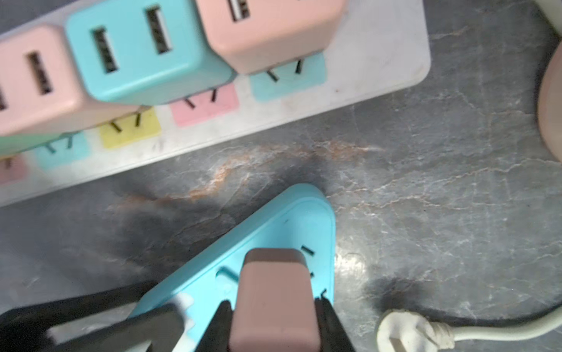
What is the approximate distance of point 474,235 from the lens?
162mm

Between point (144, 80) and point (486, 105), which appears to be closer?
point (144, 80)

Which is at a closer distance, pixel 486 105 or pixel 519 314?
pixel 486 105

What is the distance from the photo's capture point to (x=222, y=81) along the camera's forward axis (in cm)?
10.7

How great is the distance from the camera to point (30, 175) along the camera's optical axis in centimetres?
13.6

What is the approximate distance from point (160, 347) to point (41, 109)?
10.8 centimetres

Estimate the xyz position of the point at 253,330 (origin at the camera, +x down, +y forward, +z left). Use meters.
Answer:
(0.040, 0.072, 0.008)

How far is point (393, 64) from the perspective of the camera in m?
0.113

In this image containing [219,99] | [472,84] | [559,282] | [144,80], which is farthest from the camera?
[559,282]

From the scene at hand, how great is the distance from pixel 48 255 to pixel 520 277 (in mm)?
317

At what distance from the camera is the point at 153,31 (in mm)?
76

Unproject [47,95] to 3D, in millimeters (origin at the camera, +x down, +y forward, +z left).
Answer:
(-24, 80, 76)

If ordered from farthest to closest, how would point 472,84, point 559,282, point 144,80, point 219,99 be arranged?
point 559,282, point 472,84, point 219,99, point 144,80

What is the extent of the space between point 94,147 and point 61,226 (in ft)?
0.290

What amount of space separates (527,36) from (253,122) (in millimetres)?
144

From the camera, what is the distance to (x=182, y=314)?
13.2cm

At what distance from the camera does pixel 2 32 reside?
5.75 inches

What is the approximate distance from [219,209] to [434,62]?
0.474 ft

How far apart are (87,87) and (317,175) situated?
0.117 m

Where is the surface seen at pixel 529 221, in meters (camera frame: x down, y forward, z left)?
(0.024, 0.158, -0.144)

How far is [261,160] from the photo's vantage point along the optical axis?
0.157 m

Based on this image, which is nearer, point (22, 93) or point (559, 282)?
point (22, 93)

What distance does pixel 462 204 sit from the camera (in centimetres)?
15.8
